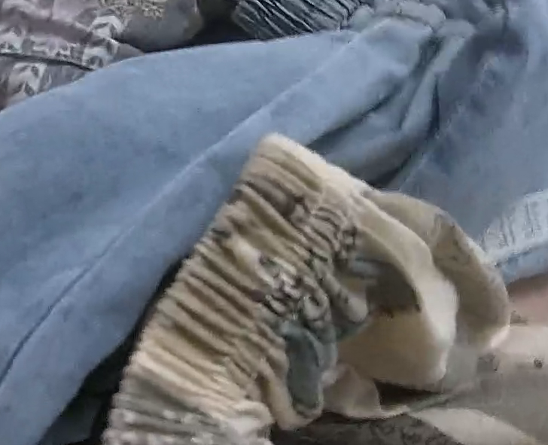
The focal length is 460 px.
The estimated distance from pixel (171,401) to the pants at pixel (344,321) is three centimetres.
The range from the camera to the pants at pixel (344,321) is eight centimetres.
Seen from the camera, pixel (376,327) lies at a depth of nine centimetres.
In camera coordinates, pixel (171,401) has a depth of seven centimetres.
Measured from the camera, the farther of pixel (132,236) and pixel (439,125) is pixel (439,125).
